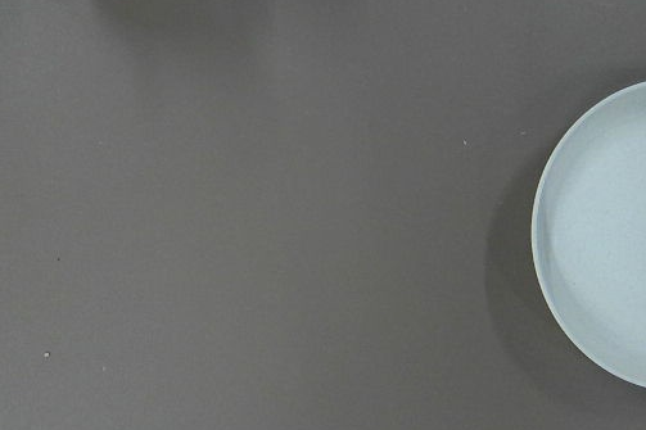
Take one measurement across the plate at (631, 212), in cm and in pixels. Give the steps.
True size ≈ 19.1 cm
Edges: (630, 87), (630, 381)
Size in pixels = 381 − 87 = 294 px
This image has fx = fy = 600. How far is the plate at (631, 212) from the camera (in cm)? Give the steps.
Distance = focal length × true size / size in pixels = 600 × 19.1 / 294 = 39.0 cm
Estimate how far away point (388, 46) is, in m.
0.39
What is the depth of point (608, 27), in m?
0.40
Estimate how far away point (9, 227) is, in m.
0.38
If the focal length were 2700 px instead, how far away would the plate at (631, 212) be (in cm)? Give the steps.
Distance = focal length × true size / size in pixels = 2700 × 19.1 / 294 = 175.4 cm
